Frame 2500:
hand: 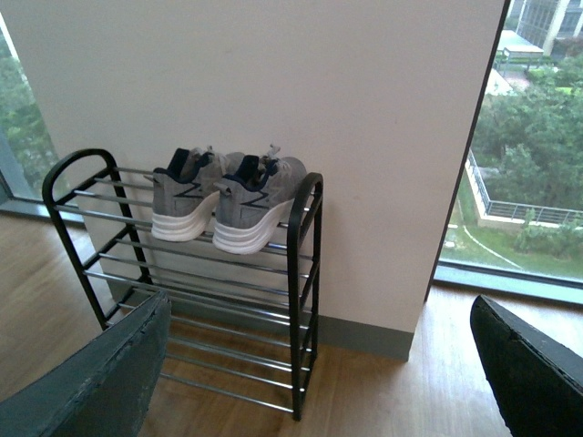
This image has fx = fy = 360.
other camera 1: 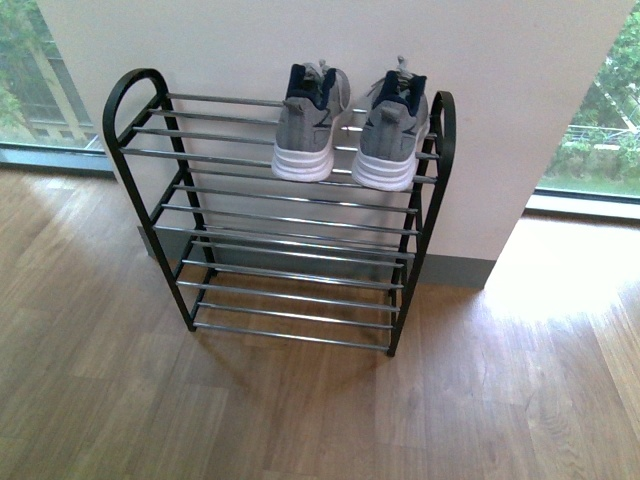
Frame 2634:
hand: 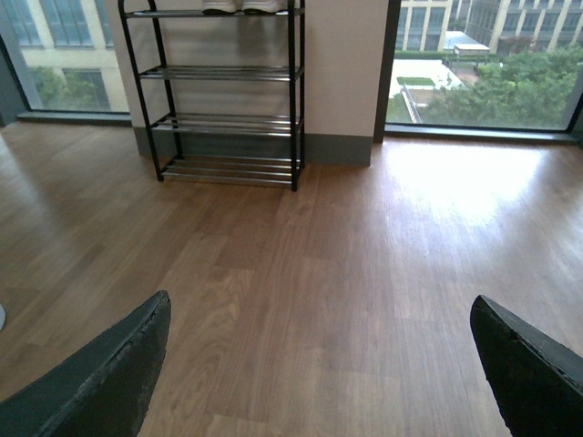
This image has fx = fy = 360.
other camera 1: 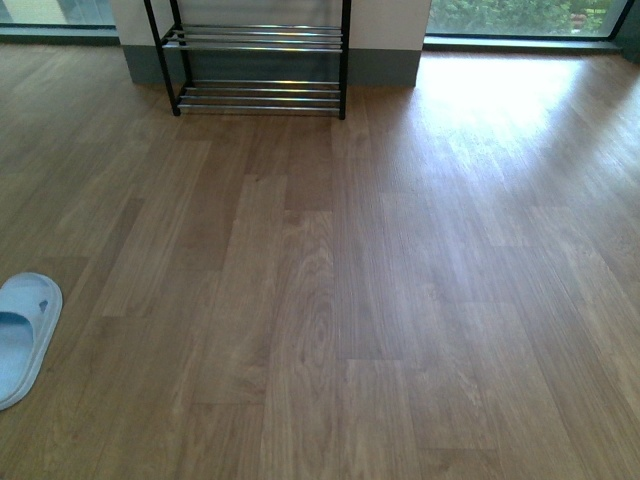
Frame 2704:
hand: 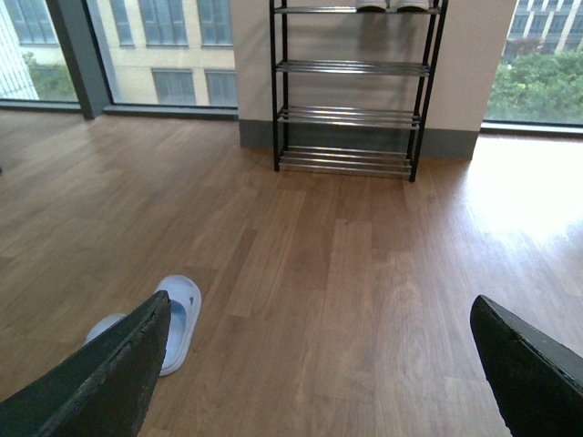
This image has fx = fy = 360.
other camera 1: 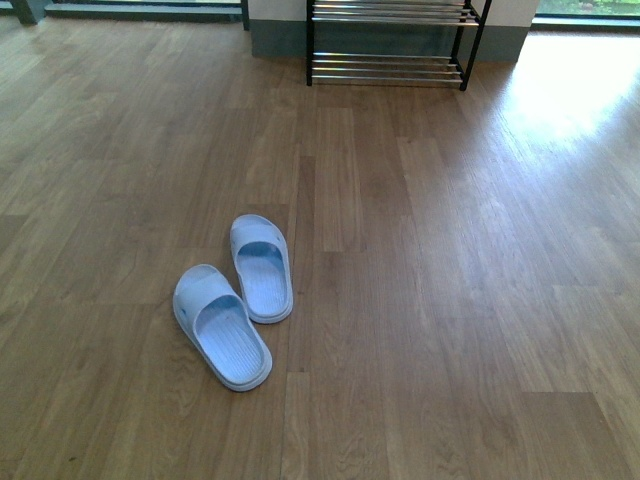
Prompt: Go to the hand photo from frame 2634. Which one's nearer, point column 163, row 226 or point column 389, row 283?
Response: Point column 389, row 283.

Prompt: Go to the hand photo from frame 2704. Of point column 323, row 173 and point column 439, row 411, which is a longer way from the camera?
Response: Point column 323, row 173.

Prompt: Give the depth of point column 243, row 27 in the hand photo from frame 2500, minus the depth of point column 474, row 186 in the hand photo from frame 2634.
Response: -65.4 cm.

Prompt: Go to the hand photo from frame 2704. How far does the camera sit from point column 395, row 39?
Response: 122.2 cm.

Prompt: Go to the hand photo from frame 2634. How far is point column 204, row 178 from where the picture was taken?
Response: 131.1 cm.

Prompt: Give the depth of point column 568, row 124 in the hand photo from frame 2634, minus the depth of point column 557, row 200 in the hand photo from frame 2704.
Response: 28.7 cm.

